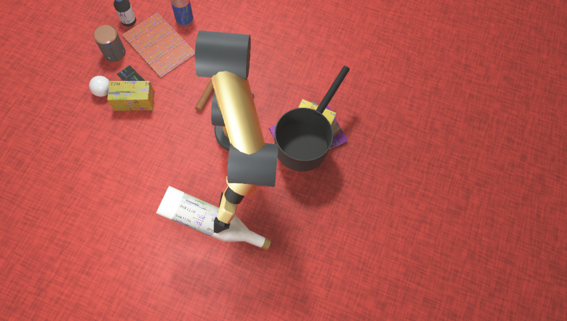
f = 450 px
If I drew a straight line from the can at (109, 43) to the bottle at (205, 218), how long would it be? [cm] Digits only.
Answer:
70
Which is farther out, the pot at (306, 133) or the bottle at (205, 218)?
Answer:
pot
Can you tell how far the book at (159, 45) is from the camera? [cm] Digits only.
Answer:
155
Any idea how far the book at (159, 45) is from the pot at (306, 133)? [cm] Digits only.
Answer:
61
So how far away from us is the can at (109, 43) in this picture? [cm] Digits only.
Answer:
144
